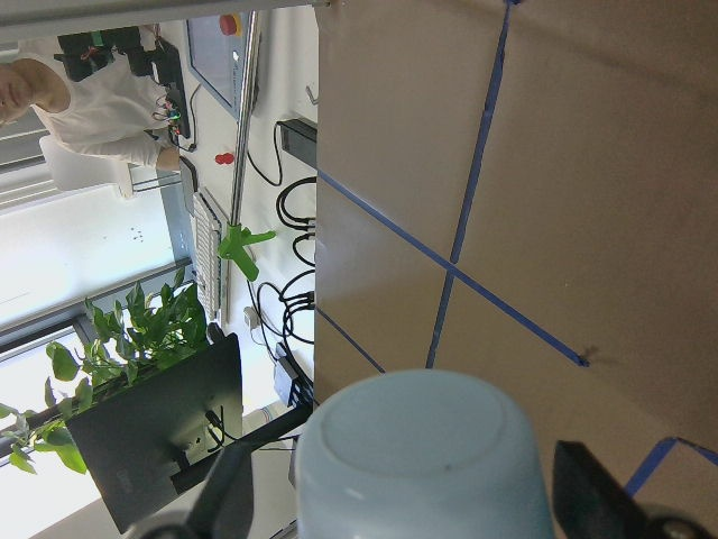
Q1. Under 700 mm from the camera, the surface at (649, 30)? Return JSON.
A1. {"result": true}

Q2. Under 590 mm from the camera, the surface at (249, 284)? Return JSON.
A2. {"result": false}

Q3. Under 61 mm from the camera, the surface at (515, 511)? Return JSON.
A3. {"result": false}

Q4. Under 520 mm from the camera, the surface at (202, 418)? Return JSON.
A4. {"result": false}

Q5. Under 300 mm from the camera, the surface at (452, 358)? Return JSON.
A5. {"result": false}

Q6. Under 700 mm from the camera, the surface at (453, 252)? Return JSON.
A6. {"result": true}

